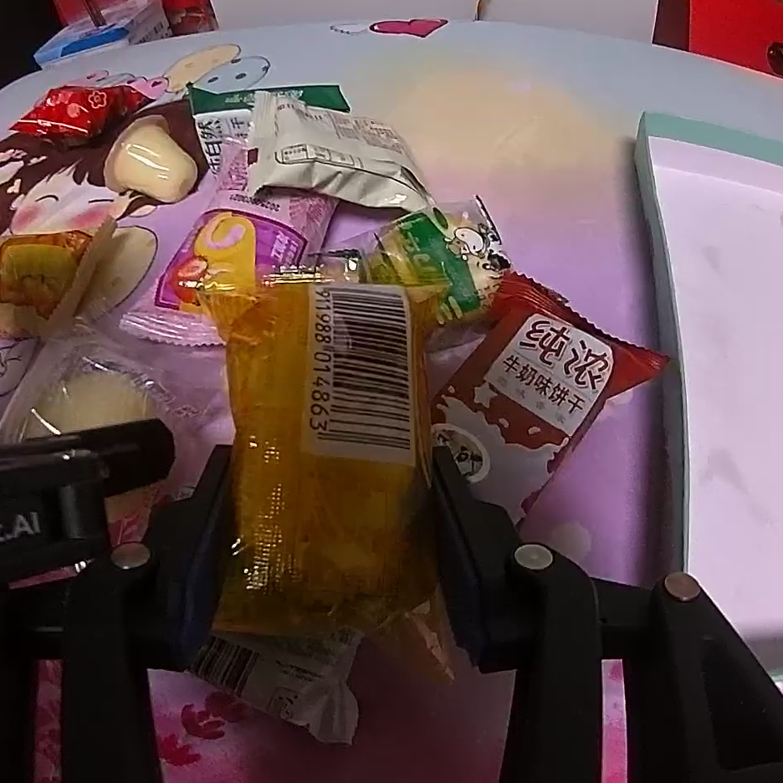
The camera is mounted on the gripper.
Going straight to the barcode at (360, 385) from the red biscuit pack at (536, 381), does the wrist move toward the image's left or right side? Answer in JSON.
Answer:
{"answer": "left"}
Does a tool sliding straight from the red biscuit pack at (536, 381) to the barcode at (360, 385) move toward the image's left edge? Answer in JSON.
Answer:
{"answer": "yes"}
